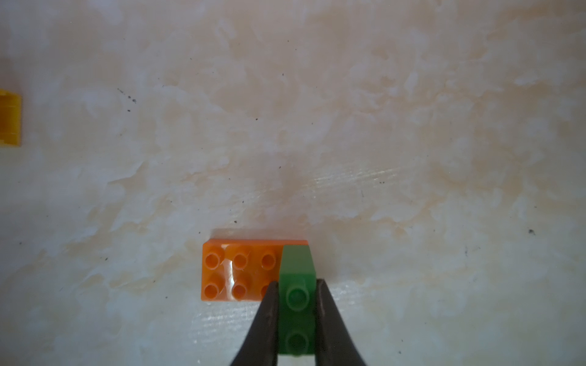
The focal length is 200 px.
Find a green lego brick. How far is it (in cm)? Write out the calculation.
Location: (298, 270)
Edge pixels: (279, 300), (315, 300)
Size in the image = 315 - 279 = 36 px
Actual size ≈ 1.4 cm
Distance = focal length · actual size / size in the image = 200 · 1.4 / 36 = 7.8 cm
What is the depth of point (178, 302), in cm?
13.1
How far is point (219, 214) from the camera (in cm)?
13.4
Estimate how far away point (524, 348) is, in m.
0.14
